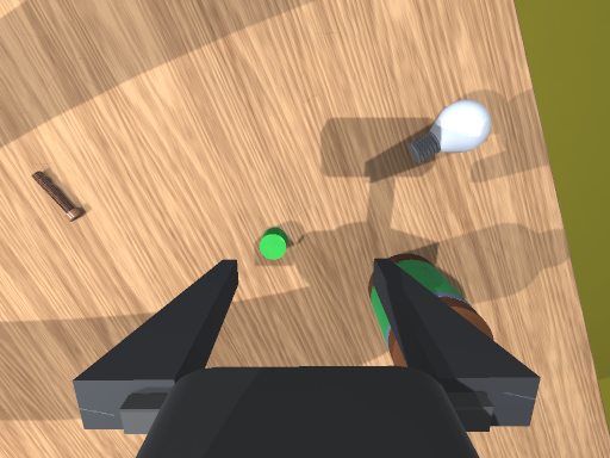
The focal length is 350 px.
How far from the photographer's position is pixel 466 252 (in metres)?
0.30

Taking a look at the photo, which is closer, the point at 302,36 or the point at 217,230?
the point at 302,36

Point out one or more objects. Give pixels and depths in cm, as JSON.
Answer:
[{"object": "bulb", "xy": [454, 130], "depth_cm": 23.7}, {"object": "cap", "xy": [273, 243], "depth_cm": 27.5}, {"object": "bolt", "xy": [57, 197], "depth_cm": 27.7}]

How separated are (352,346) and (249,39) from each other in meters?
0.27

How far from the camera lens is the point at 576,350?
32.1cm

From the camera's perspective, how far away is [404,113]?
266 millimetres

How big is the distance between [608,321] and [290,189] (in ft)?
4.67

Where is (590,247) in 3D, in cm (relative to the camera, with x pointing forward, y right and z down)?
(111.1, 91.3, 5.9)

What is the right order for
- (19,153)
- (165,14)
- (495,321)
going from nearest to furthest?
(165,14)
(19,153)
(495,321)

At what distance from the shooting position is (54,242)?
29.7cm

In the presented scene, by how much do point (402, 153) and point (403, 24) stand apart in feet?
0.30

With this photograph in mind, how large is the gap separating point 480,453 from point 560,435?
80 millimetres

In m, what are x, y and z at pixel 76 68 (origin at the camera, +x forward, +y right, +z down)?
(0.259, -0.170, -0.119)

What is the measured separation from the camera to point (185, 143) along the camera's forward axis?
0.896 feet

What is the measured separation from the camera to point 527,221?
0.944 feet

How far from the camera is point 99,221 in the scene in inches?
11.46

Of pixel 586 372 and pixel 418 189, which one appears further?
pixel 586 372

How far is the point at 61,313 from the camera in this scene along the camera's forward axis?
315 mm
